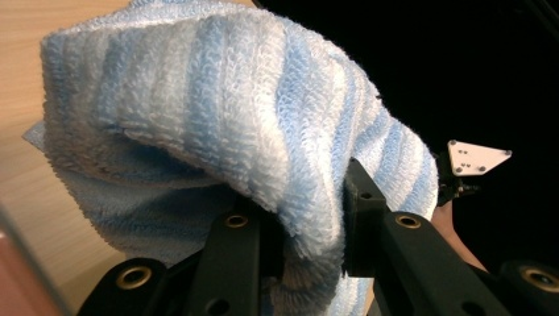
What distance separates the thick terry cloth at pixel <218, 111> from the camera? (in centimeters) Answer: Approximately 7.0cm.
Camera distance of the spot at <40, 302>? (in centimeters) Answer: Approximately 22.3cm.
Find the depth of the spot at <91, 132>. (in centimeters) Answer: Approximately 7.5cm.
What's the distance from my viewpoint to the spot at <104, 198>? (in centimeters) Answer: Approximately 9.3cm.
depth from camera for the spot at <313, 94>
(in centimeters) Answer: Approximately 8.2cm.
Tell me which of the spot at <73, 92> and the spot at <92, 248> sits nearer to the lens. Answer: The spot at <73, 92>.
